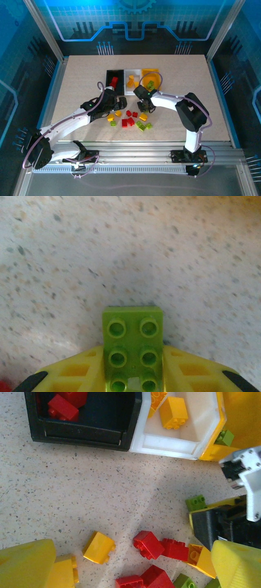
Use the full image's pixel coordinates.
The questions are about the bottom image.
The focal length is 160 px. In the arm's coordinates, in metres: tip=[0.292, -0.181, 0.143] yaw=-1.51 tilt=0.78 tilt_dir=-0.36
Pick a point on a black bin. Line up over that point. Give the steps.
Black bin: pixel (81, 433)
Going straight down, the gripper lands at: (100, 537)
Gap right in the picture: about -0.032 m
Gap up in the picture: about 0.123 m
Picture right, in the arm's axes = (cos(yaw), sin(yaw)) = (cos(-1.51), sin(-1.51)) = (0.061, -0.998)
Picture up, in the arm's axes = (-sin(yaw), cos(yaw)) = (0.998, 0.061)
Move = gap right * picture right + gap up * picture up = -0.032 * (0.061, -0.998) + 0.123 * (0.998, 0.061) = (0.121, 0.039) m
Target = tip + move = (0.292, -0.181) + (0.121, 0.039) = (0.413, -0.142) m
Length of the move = sqrt(0.121^2 + 0.039^2) = 0.127 m
Lined up before moving (within 0.02 m)? 0.127 >= 0.02, so no
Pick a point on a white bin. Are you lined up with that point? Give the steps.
White bin: pixel (163, 443)
Going straight down, the gripper lands at: (100, 537)
Gap right in the picture: about 0.082 m
Gap up in the picture: about 0.130 m
Picture right, in the arm's axes = (cos(yaw), sin(yaw)) = (cos(-1.51), sin(-1.51)) = (0.061, -0.998)
Picture up, in the arm's axes = (-sin(yaw), cos(yaw)) = (0.998, 0.061)
Move = gap right * picture right + gap up * picture up = 0.082 * (0.061, -0.998) + 0.130 * (0.998, 0.061) = (0.135, -0.074) m
Target = tip + move = (0.292, -0.181) + (0.135, -0.074) = (0.427, -0.255) m
Length of the move = sqrt(0.135^2 + (-0.074)^2) = 0.154 m
Lined up (within 0.02 m)? 0.154 >= 0.02, so no
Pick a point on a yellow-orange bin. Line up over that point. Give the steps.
Yellow-orange bin: pixel (240, 412)
Going straight down, the gripper lands at: (100, 537)
Gap right in the picture: about 0.262 m
Gap up in the picture: about 0.234 m
Picture right, in the arm's axes = (cos(yaw), sin(yaw)) = (cos(-1.51), sin(-1.51)) = (0.061, -0.998)
Picture up, in the arm's axes = (-sin(yaw), cos(yaw)) = (0.998, 0.061)
Move = gap right * picture right + gap up * picture up = 0.262 * (0.061, -0.998) + 0.234 * (0.998, 0.061) = (0.250, -0.247) m
Target = tip + move = (0.292, -0.181) + (0.250, -0.247) = (0.542, -0.428) m
Length of the move = sqrt(0.250^2 + (-0.247)^2) = 0.351 m
Lined up before moving (within 0.02 m)? 0.351 >= 0.02, so no
